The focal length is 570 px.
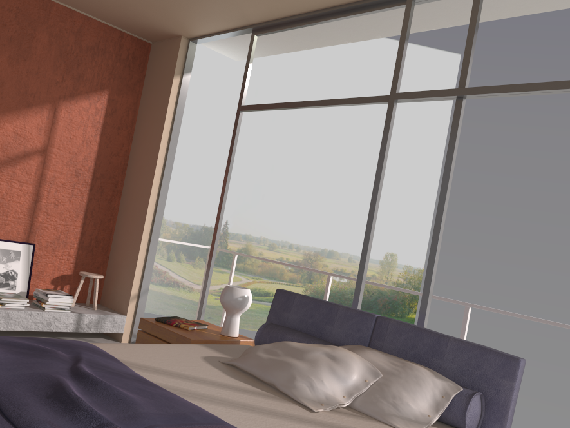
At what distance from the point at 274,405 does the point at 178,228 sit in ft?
67.1

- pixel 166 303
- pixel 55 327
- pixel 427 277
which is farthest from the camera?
pixel 166 303

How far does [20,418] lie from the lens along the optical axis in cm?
172

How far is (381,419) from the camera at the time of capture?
2.50 meters

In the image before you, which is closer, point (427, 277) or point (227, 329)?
point (427, 277)

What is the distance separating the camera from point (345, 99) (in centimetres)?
431

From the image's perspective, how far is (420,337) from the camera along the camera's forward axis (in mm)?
3022

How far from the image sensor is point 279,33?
5278 millimetres

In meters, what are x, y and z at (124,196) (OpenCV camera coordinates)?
(-1.72, -0.19, 6.12)

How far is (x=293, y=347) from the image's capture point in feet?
9.61

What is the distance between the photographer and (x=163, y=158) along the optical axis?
229 inches

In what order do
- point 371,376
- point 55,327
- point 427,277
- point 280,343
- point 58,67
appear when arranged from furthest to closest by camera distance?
point 58,67
point 55,327
point 427,277
point 280,343
point 371,376

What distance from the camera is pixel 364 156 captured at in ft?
76.4

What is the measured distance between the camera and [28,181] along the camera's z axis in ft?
18.0

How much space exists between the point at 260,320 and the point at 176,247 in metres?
4.39

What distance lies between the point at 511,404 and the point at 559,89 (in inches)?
67.6

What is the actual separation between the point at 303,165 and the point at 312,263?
13.0 feet

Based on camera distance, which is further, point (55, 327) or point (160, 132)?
point (160, 132)

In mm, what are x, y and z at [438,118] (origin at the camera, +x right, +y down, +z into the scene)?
(6360, -3923, 23612)

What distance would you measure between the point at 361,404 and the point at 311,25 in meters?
3.25

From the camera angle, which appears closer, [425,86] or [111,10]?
[111,10]

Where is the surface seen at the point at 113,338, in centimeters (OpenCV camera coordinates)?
(-175, 127, 580)

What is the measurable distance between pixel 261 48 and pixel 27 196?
271 centimetres
